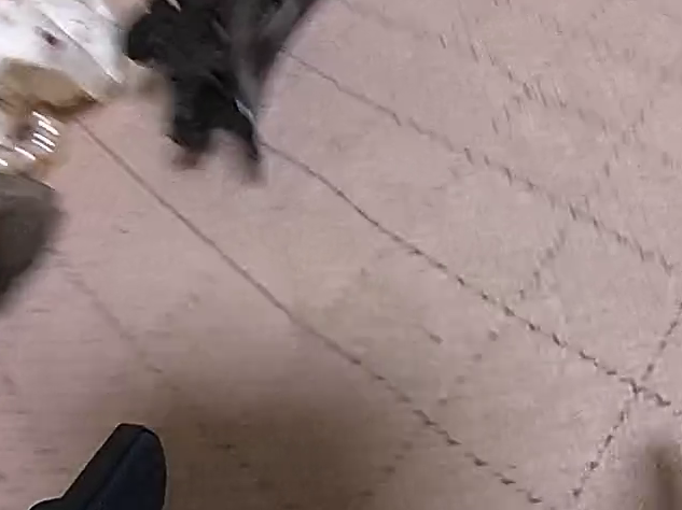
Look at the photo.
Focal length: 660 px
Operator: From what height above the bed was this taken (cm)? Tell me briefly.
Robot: The camera is at 13.2 cm.
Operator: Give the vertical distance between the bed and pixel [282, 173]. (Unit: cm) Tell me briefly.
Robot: Its height is 0.0 cm.
